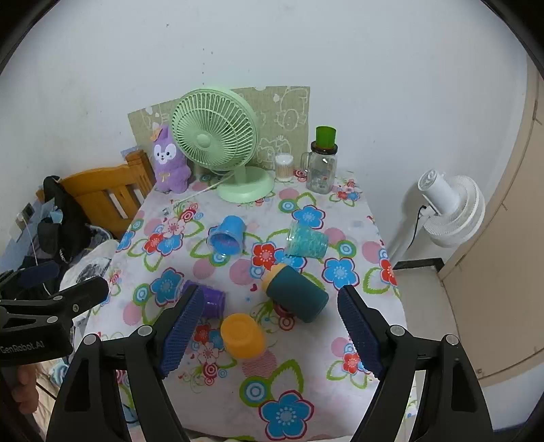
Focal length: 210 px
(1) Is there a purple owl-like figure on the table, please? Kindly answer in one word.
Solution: Yes
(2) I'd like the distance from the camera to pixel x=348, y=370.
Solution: 280 millimetres.
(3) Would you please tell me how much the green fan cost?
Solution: I'm sorry, but I can't tell the fan's price from the photo.
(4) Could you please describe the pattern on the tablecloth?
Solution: It has red, blue and pink flowers on a white background.
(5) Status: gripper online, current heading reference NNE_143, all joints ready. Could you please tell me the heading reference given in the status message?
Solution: It is NNE_143.
